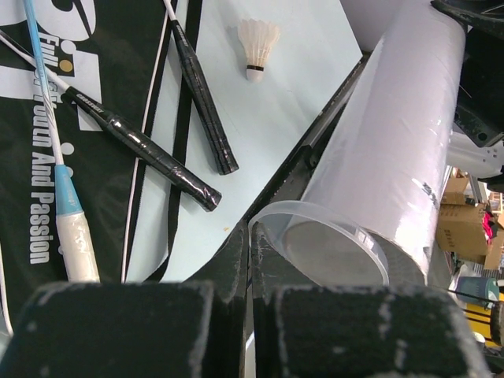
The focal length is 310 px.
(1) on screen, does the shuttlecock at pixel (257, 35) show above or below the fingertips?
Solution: above
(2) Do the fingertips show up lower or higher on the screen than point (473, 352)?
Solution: higher
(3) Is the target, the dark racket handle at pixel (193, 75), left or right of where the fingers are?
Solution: left
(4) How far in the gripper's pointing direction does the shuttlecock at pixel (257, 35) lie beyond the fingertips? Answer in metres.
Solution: 0.378 m
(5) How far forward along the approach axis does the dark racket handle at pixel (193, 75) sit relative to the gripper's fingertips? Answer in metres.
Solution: 0.286 m
